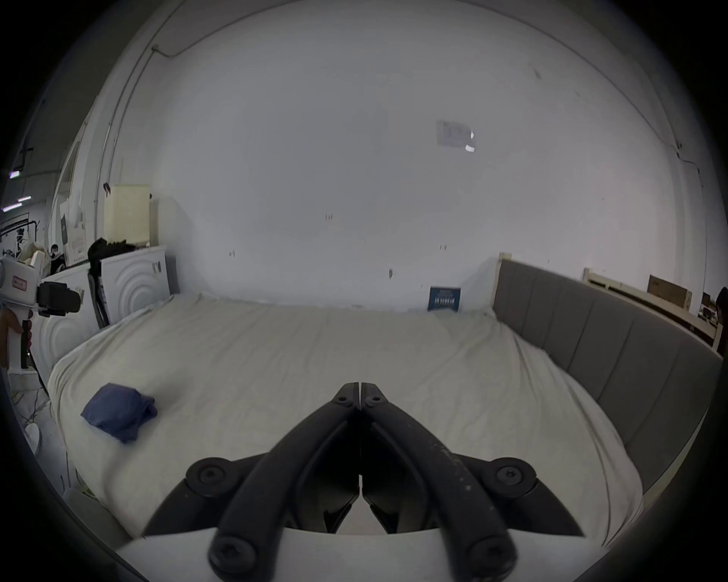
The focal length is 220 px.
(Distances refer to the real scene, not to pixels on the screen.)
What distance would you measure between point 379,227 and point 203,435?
3.572 ft

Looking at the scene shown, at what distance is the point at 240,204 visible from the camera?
1100 mm

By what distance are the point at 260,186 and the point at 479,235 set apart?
1269 mm

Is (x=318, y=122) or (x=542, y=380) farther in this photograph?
(x=318, y=122)

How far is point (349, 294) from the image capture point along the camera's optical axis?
3.880 feet

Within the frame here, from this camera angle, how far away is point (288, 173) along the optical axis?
3.397 ft

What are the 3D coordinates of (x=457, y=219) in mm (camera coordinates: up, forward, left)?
(384, 1031, -491)

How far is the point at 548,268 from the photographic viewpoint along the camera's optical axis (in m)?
1.032

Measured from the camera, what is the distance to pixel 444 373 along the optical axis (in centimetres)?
56.0

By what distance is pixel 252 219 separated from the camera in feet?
3.672

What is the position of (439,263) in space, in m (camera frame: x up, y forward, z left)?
(0.151, 1.101, -0.403)

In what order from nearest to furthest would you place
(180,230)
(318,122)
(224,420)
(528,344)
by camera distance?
(224,420) → (528,344) → (318,122) → (180,230)

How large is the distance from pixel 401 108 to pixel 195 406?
150.7cm

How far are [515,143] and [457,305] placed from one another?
105.8 centimetres

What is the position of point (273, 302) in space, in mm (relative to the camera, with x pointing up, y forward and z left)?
(-60, 1120, 502)

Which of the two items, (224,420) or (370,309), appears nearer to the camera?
(224,420)

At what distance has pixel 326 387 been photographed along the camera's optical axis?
511mm

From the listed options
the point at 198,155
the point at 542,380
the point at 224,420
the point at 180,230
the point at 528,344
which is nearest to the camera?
the point at 224,420

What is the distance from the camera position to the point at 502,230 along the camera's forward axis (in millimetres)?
1017

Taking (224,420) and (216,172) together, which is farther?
(216,172)

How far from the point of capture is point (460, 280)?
111.3 centimetres

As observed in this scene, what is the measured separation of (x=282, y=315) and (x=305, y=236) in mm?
452

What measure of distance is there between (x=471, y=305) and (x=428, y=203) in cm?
61.8
